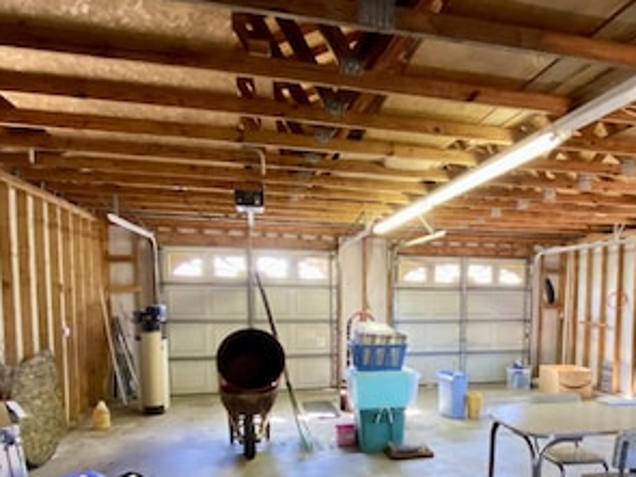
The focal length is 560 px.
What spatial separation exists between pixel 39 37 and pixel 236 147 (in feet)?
6.10

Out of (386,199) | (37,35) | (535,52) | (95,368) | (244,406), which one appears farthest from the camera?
(95,368)

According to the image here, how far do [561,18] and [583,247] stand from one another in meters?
7.26

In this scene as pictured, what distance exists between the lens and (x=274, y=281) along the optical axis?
9.74 meters

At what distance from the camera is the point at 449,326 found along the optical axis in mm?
9850

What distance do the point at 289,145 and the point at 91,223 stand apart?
5.59 m

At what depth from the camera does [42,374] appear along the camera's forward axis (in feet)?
19.6

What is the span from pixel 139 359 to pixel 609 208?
22.8ft

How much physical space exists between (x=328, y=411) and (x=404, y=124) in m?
5.05

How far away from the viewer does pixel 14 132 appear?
4.89 metres

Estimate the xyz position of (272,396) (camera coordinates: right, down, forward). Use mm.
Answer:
(-406, 1558, 5446)

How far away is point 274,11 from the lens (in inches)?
89.1

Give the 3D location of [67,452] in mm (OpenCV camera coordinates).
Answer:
(-2461, 2218, 5995)

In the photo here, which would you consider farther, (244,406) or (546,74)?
(244,406)

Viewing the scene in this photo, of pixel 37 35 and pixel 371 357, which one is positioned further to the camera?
pixel 371 357

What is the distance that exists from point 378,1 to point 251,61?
82cm

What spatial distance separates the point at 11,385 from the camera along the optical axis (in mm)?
5142

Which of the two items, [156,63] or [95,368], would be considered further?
[95,368]

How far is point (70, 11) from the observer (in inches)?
106

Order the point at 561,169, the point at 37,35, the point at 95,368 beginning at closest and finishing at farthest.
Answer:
the point at 37,35, the point at 561,169, the point at 95,368

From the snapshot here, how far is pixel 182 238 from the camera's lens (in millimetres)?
9601

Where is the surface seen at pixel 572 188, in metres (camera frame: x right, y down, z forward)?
(2.63, -0.51, 5.48)

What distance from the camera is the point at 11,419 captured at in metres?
4.61
